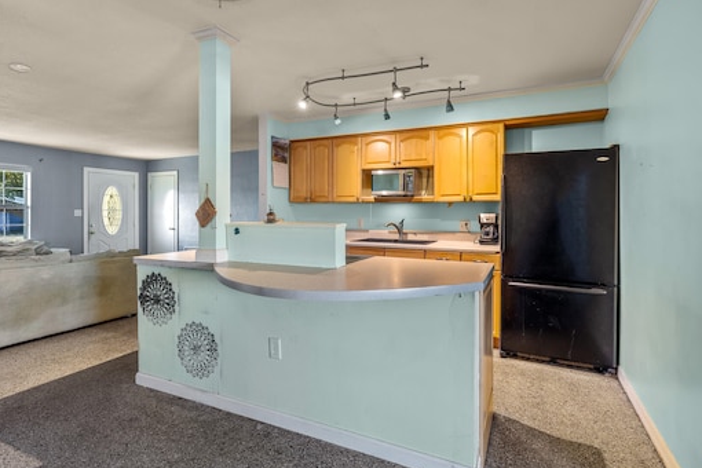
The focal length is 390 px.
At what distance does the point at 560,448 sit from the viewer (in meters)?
2.11

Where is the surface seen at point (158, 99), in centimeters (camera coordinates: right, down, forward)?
(-203, -142, 401)

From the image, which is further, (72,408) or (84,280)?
(84,280)

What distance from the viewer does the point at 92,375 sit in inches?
116

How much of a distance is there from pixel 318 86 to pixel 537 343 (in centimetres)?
296

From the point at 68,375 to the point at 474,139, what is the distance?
13.2 feet

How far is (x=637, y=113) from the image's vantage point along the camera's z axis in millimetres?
2386

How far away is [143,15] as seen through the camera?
2.26 meters

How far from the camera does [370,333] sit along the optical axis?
6.63 feet

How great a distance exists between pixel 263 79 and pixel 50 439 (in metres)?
2.92

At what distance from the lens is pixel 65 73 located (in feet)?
10.6

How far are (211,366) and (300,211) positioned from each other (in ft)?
8.97

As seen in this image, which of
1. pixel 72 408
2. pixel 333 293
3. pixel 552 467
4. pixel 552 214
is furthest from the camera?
pixel 552 214

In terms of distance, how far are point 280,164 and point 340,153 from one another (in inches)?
31.3

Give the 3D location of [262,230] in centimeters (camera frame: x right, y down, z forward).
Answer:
(-55, -3, 241)

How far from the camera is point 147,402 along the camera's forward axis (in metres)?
2.56

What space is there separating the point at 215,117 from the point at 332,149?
218cm

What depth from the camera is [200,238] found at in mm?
2683

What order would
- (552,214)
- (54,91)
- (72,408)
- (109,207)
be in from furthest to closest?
(109,207), (54,91), (552,214), (72,408)

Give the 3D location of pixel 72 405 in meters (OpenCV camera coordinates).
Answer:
(-1.77, 1.08, 2.51)

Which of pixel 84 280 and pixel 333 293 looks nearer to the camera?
pixel 333 293

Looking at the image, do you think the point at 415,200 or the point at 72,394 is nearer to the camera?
the point at 72,394

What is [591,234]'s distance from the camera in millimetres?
2977
